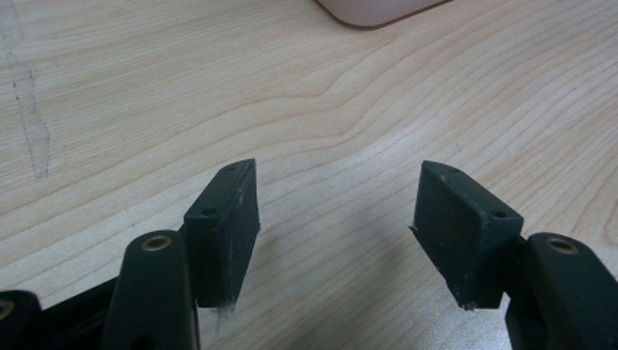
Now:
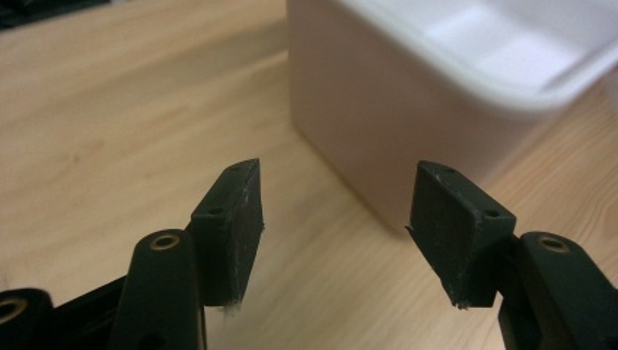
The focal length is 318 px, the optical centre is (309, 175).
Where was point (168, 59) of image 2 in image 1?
out of view
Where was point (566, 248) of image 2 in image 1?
on the gripper
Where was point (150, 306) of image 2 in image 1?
on the gripper
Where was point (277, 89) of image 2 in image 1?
out of view
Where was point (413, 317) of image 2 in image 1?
[548, 139]
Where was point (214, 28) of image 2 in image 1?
out of view
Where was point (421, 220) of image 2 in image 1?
on the gripper
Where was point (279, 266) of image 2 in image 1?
[364, 79]
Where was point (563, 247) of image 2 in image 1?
on the gripper
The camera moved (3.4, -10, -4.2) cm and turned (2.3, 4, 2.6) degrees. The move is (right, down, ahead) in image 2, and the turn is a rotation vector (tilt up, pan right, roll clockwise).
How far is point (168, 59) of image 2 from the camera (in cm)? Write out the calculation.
Match in image 1: out of view, so can't triangulate
Depth ≈ 30.9 cm
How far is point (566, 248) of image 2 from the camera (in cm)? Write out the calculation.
Match in image 1: it moves with the camera, so can't triangulate
Depth ≈ 6.5 cm
